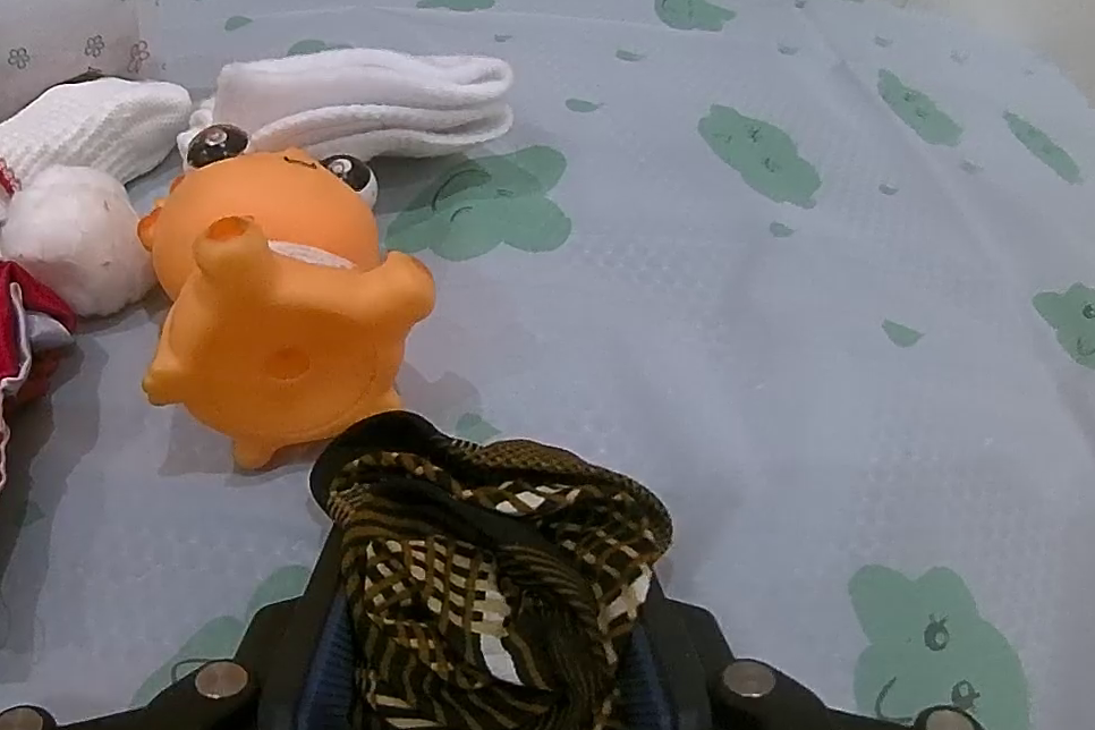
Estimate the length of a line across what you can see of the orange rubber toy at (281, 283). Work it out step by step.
Real size: about 6.3 cm
Opposite edges: (235, 461), (313, 160)
Size in the image = sqrt((313 - 235)^2 + (461 - 160)^2) = 311 px
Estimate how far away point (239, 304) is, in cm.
10.4
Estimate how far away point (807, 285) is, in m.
0.18
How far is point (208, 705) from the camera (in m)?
0.07
